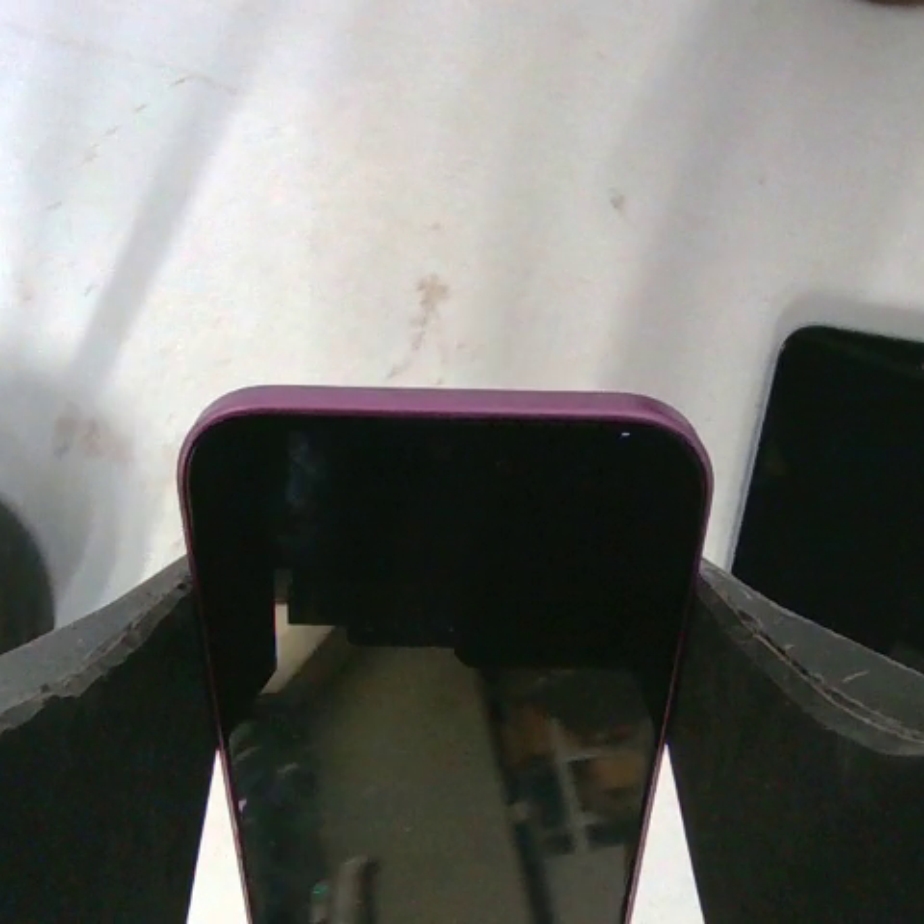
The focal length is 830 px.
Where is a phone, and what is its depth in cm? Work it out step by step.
Pixel: (447, 538)
Edges: (206, 655), (678, 655)
Apparent size = 678 - 206 = 472 px
Real size ≈ 6.9 cm
Depth = focal length * real size / apparent size = 830 * 6.9 / 472 = 12.1 cm
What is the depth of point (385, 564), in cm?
11.4
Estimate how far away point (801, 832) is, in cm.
8.4
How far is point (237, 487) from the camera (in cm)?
10.9
